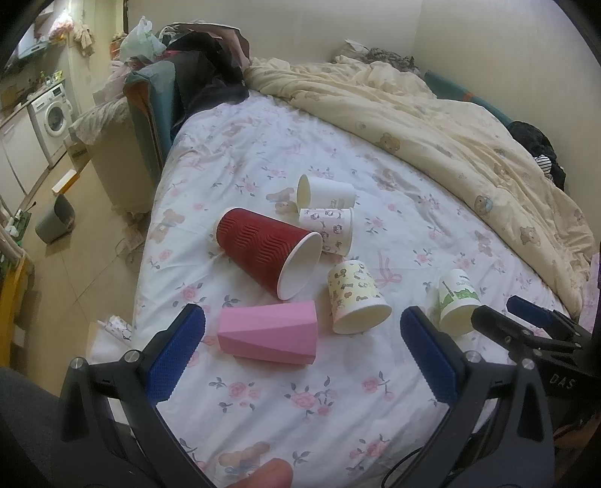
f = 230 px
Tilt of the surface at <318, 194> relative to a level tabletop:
38 degrees
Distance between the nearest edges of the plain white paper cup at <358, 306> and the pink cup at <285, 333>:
0.027 metres
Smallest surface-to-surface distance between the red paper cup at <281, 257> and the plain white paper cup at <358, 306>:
0.023 metres
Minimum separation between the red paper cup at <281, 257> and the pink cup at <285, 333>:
0.020 metres
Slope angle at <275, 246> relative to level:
32 degrees
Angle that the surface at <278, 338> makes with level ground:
30 degrees
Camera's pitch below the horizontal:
51 degrees
